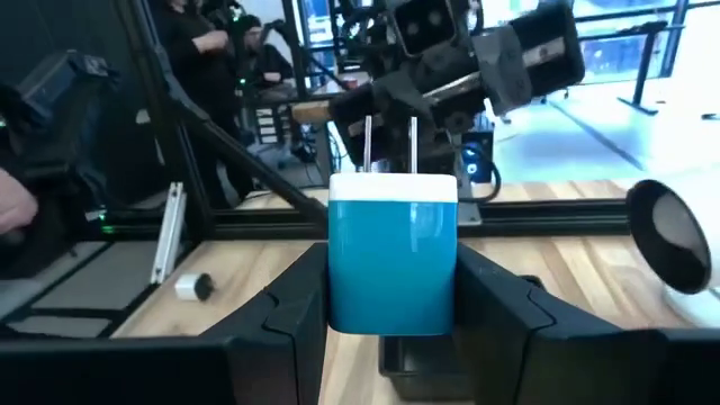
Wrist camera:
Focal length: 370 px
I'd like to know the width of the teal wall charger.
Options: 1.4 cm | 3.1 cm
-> 3.1 cm
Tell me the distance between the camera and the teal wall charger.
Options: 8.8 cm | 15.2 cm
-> 8.8 cm
